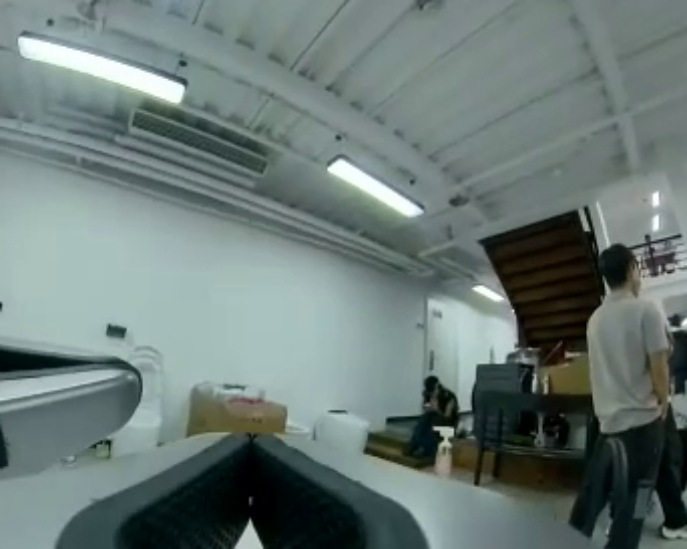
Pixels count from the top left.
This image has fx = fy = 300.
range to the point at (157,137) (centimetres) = 215
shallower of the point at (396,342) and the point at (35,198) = point at (35,198)
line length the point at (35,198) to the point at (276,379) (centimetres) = 316
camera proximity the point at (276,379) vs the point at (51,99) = point at (51,99)
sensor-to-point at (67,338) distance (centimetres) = 189
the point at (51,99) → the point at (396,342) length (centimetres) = 517
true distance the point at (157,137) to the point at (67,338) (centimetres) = 198
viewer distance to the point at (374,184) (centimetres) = 273
